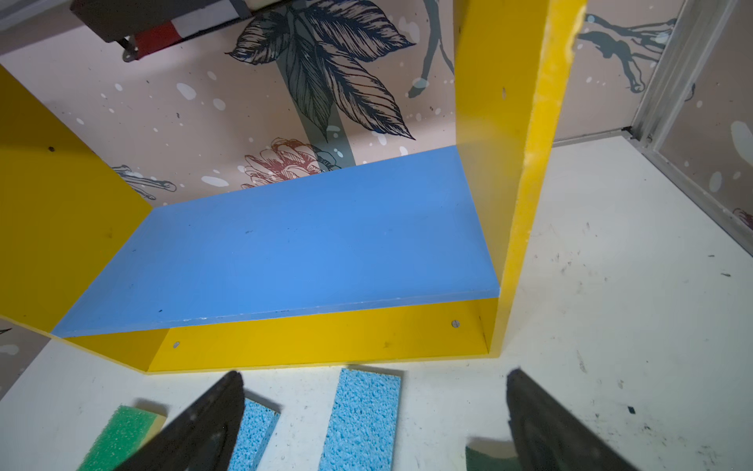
Question: To tow the green sponge at (x=131, y=427) further from the centre of the photo, which side of it should the rope be tied to, left or right?
Answer: left

Question: Sliding the blue sponge at (x=359, y=440) straight sideways in the image until it meets the green sponge at (x=131, y=427), which direction would it travel: right or left?
Answer: left

